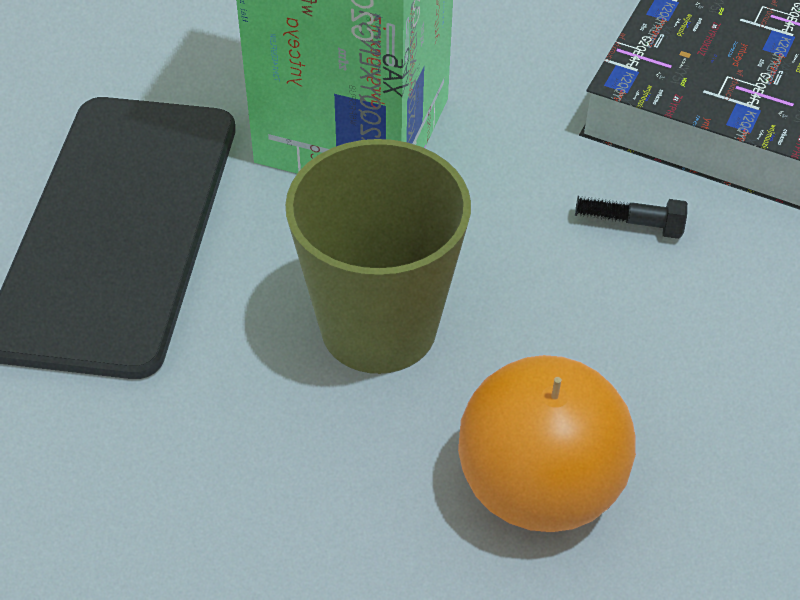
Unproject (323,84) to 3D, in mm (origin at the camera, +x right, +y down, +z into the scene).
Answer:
(-33, -94, 552)

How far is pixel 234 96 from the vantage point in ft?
2.088

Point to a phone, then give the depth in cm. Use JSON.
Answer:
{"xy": [114, 238], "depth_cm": 56.4}

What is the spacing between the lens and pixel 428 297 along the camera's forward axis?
490 millimetres

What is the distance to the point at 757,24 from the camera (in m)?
0.630

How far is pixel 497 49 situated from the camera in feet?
2.170

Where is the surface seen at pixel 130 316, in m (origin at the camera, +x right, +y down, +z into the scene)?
(-0.114, 0.007, 0.537)

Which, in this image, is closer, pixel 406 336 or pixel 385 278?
pixel 385 278

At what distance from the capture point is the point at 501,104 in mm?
635

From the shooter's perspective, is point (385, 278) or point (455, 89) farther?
point (455, 89)

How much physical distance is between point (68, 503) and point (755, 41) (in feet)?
1.271

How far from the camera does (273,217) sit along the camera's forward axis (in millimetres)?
585

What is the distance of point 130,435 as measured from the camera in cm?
50.9

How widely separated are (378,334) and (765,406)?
0.162 m

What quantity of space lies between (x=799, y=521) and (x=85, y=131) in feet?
1.199

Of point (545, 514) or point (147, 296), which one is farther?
point (147, 296)

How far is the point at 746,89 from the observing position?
0.600m

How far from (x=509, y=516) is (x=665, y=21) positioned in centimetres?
29.2

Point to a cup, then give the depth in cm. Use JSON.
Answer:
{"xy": [378, 228], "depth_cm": 53.5}
